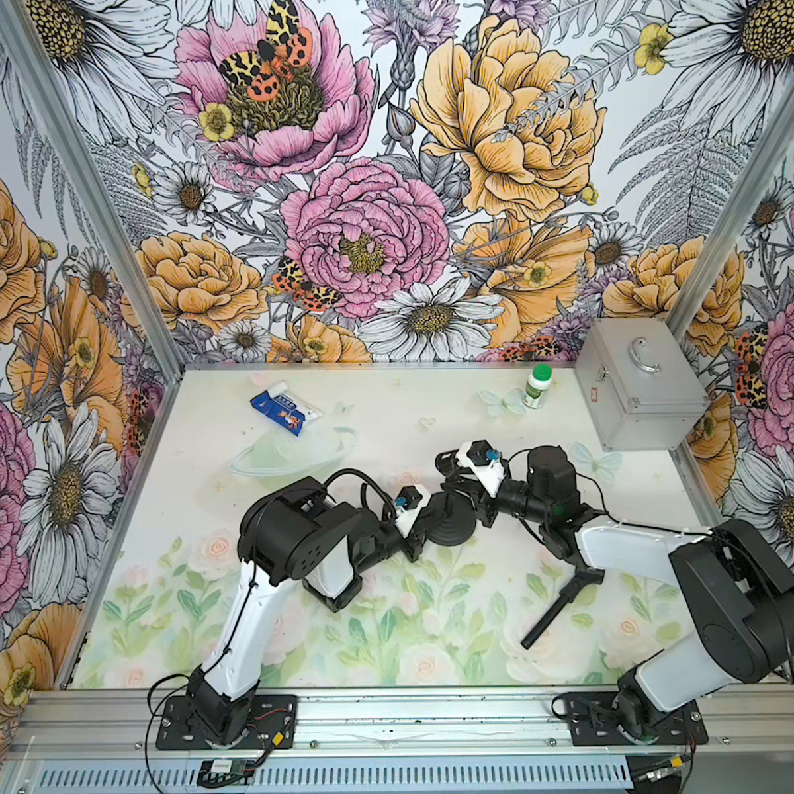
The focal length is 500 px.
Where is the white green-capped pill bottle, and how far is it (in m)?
(539, 380), 1.091 m
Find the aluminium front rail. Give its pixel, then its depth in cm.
(333, 717), 77.4 cm
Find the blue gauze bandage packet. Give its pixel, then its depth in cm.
(293, 414), 109.8 cm
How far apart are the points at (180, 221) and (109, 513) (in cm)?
59.3
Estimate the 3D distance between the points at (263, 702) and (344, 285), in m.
0.796
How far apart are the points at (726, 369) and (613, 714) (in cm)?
68.8
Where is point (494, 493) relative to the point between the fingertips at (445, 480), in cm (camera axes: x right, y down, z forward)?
7.0, 1.0, -8.1
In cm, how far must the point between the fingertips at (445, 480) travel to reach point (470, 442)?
12.7
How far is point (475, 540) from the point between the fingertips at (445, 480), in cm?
15.5
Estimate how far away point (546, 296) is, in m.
1.120
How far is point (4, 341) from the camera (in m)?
0.730
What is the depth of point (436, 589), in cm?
89.1
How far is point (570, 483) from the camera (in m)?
0.715
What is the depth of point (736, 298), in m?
0.981
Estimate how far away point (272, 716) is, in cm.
75.4
